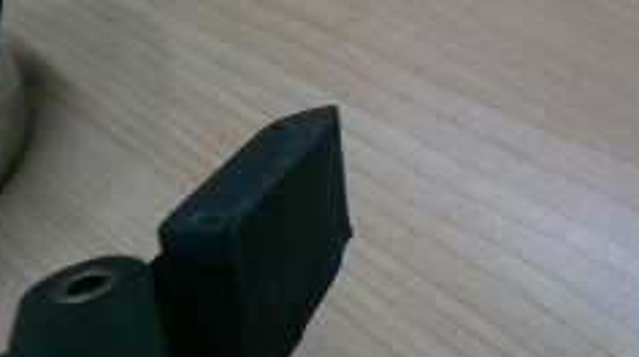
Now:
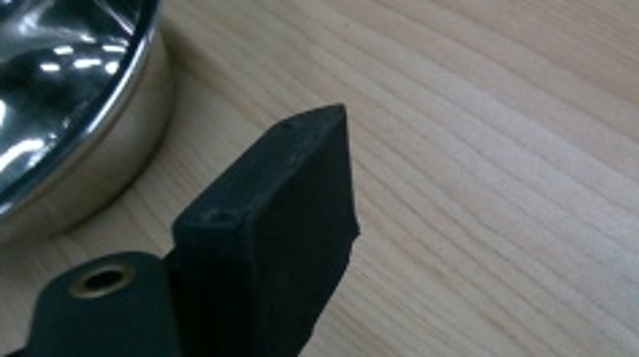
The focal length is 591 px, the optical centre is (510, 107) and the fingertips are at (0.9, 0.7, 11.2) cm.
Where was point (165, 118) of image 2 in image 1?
[20, 140]
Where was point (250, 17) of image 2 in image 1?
[111, 39]
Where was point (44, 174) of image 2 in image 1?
out of view
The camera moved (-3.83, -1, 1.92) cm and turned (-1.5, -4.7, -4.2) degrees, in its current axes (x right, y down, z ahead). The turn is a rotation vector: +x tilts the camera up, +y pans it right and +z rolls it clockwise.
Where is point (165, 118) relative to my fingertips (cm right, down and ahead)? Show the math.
Match in image 1: (20, 140)
Lens distortion: small
With the camera's turn undone = (20, 140) rotated by (1.5, 4.7, 4.2) degrees = (96, 91)
Disparity in x = 96 − 165 = -69 px
Pixels from centre = 96 − 510 = -414 px
Depth = (focal length × move right − pixels from centre × move ahead) / disparity = (591 × (-3.83) − (-414) × 1.92) / (-69) = (-2263.53 − (-794.88)) / (-69) = -1468.65 / (-69) = 21.3 cm
Right of the camera = (x − centre x) × depth / focal length = (165 − 510) × 21.3 / 591 = -12.4 cm
Down from the camera = (y − centre y) × depth / focal length = (118 − 107) × 21.3 / 591 = 0.4 cm
From the fingertips = (right, down, depth) − fingertips = (-12.4, 0.4, 21.3) − (0.9, 0.7, 11.2) = (-13.3, -0.3, 10.1) cm
If I closed now, would that point be between the fingertips? no
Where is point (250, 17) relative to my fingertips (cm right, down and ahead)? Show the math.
Match in image 1: (111, 39)
Lens distortion: small
With the camera's turn undone = (111, 39) rotated by (1.5, 4.7, 4.2) degrees = (183, 1)
Disparity in x = 183 − 250 = -67 px
Pixels from centre = 183 − 510 = -327 px
Depth = (focal length × move right − pixels from centre × move ahead) / disparity = (591 × (-3.83) − (-327) × 1.92) / (-67) = (-2263.53 − (-627.84)) / (-67) = -1635.69 / (-67) = 24.4 cm
Right of the camera = (x − centre x) × depth / focal length = (250 − 510) × 24.4 / 591 = -10.7 cm
Down from the camera = (y − centre y) × depth / focal length = (17 − 107) × 24.4 / 591 = -3.7 cm
From the fingertips = (right, down, depth) − fingertips = (-10.7, -3.7, 24.4) − (0.9, 0.7, 11.2) = (-11.6, -4.4, 13.2) cm
If I closed now, would that point be between the fingertips? no
